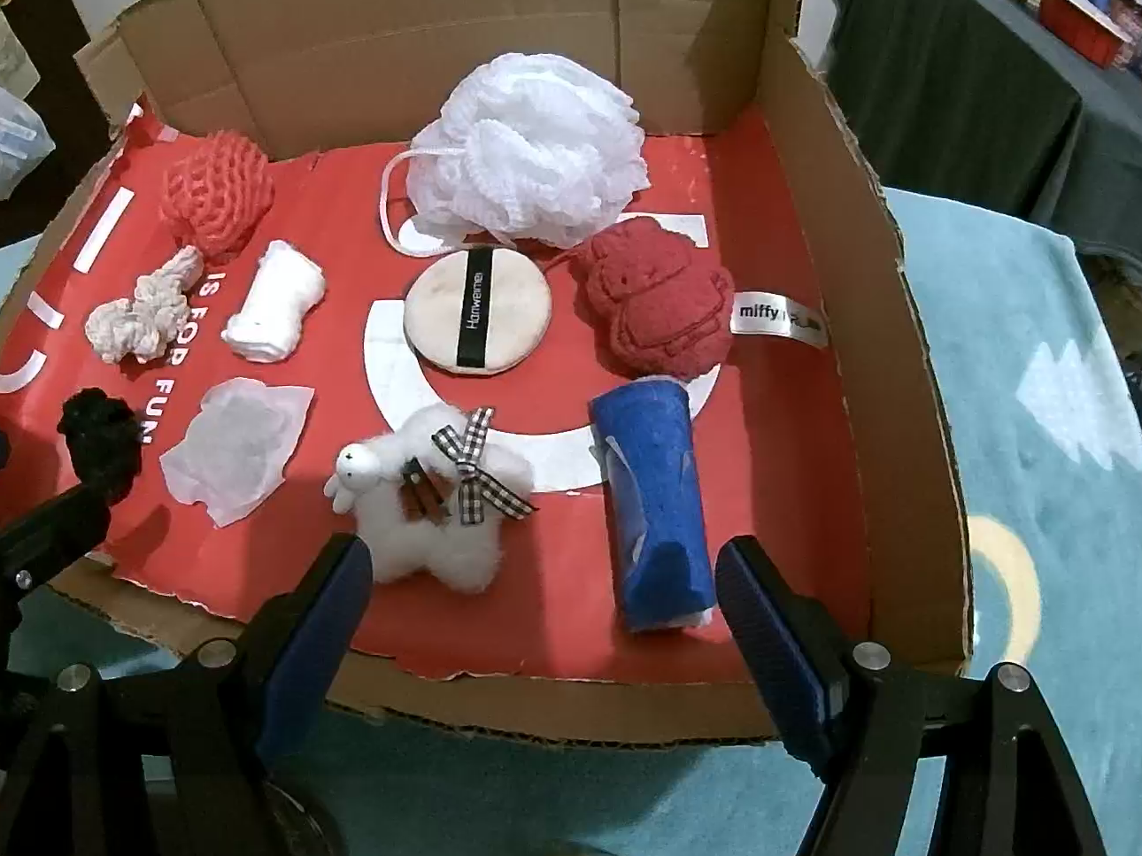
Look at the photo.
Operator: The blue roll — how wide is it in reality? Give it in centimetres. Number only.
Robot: 2.5
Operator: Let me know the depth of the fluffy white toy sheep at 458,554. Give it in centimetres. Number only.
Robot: 14.9
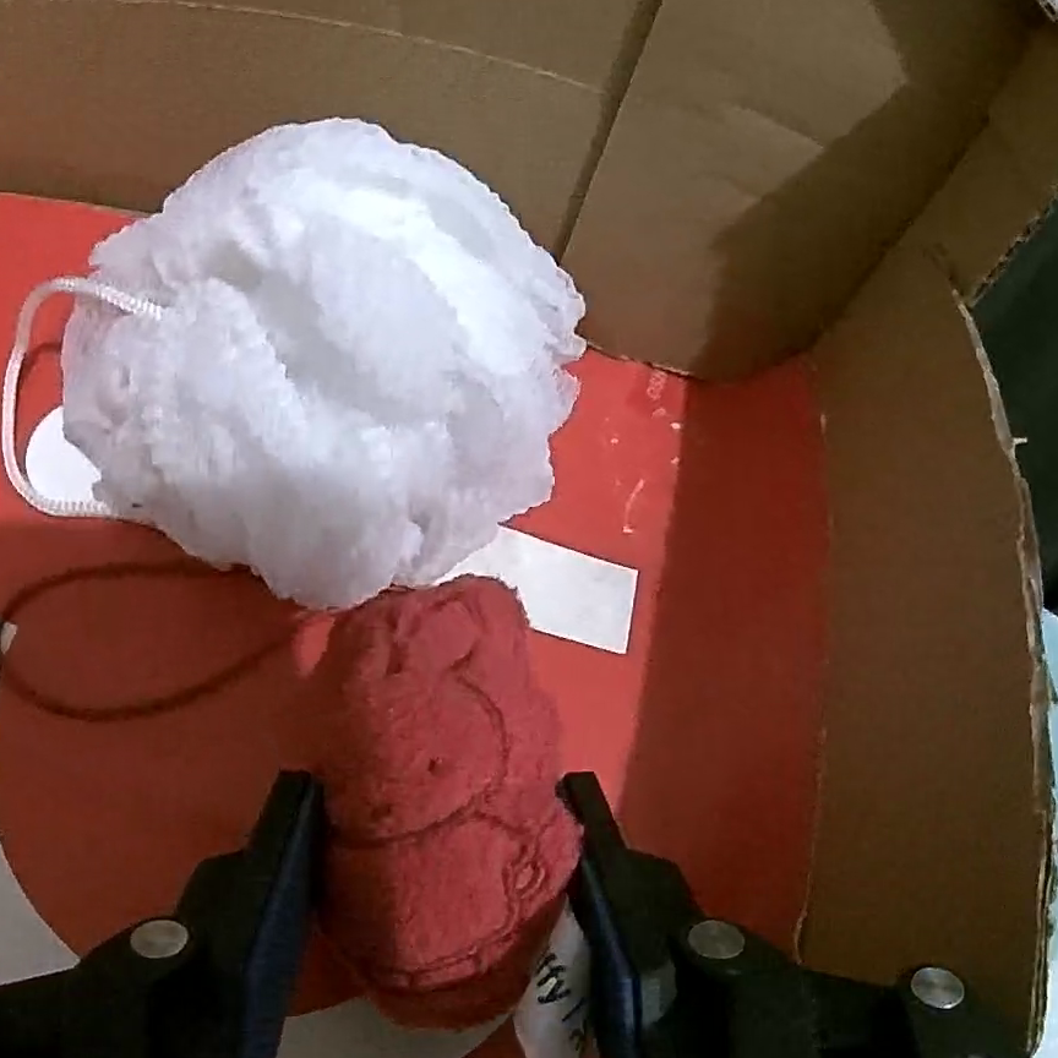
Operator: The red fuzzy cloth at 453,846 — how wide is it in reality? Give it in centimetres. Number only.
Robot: 3.2
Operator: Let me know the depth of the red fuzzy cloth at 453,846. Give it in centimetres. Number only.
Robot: 9.5
